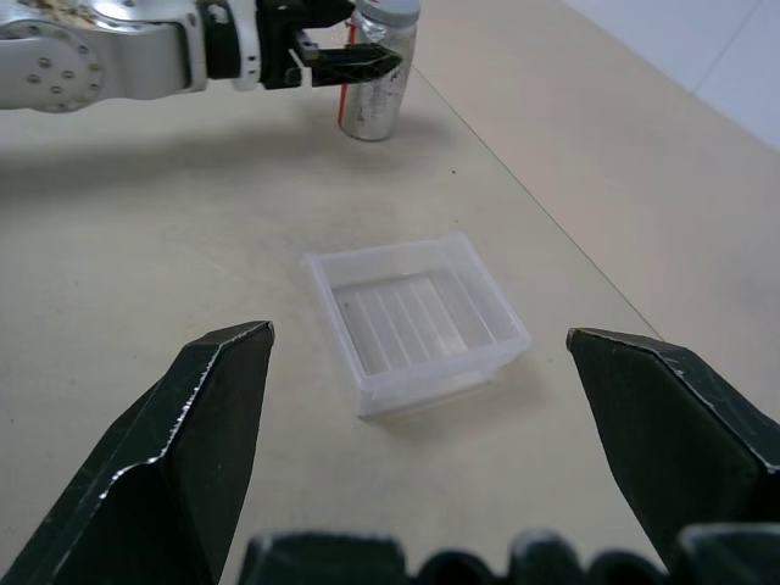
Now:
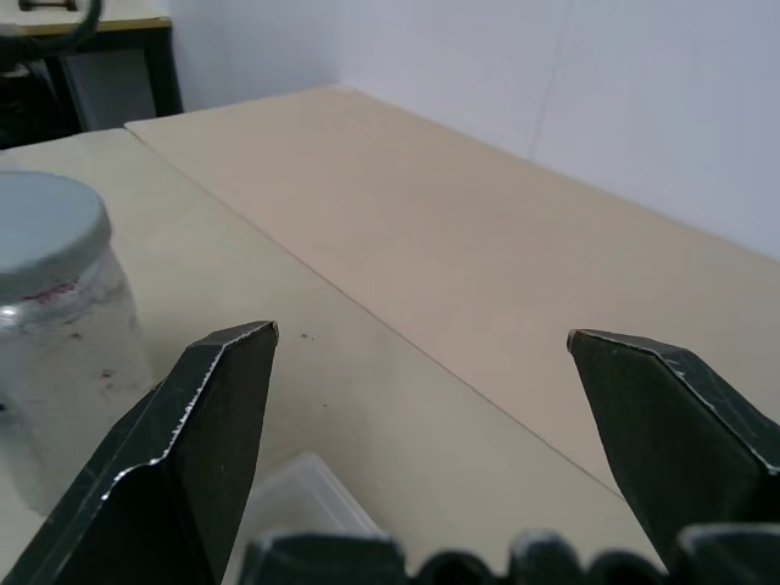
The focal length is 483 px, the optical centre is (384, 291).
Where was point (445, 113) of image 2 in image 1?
[611, 23]
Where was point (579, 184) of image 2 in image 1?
[727, 130]
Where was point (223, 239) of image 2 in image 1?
hidden
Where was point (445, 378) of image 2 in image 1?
[538, 246]
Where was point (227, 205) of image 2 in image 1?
hidden
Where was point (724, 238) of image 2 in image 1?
out of view
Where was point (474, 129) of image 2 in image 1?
[637, 47]
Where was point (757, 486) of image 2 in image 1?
on the gripper
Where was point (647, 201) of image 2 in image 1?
out of view
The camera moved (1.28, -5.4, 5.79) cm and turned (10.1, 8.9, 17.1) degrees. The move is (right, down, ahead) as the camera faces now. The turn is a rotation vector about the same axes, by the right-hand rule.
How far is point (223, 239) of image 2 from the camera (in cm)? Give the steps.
Same point in image 1: hidden, so can't triangulate
Depth by eye ~ 44.9 cm
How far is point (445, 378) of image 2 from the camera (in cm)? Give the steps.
Same point in image 1: (538, 246)
Lens distortion: small
With the camera's turn undone = (538, 246) rotated by (-10.1, -8.9, -17.1) degrees = (452, 300)
Shift in y = 300 - 378 = -78 px
Pixels from centre = 300 - 291 = 9 px
Depth = (focal length * move down - pixels from centre * move ahead) / shift = (483 * (-5.4) - 9 * 5.79) / (-78) = (-2608.2 - 52.11) / (-78) = -2660.31 / (-78) = 34.1 cm
